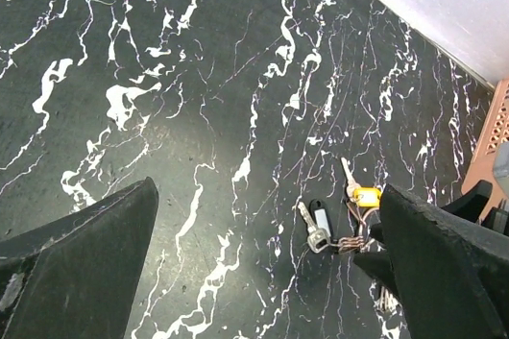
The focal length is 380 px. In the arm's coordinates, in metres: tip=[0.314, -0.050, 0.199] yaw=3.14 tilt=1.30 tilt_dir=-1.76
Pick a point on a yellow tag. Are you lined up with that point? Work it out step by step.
Yellow tag: pixel (366, 196)
Where the gripper would land if lowered vertically: (137, 238)
Error right in the image ~ 0.252 m
Error up in the image ~ 0.065 m
Image right, in the arm's axes = (cos(yaw), sin(yaw)) = (cos(3.14), sin(3.14)) = (-1.000, 0.002)
Image up, in the arm's axes = (-sin(yaw), cos(yaw)) = (-0.002, -1.000)
Move = error right * image right + error up * image up = 0.252 * (-1.000, 0.002) + 0.065 * (-0.002, -1.000) = (-0.252, -0.064) m
Target = tip + move = (0.314, -0.050) + (-0.252, -0.064) = (0.062, -0.114) m
Length of the move = sqrt((-0.252)**2 + (-0.064)**2) = 0.260 m
Lined up (within 0.02 m)? 0.260 >= 0.02, so no
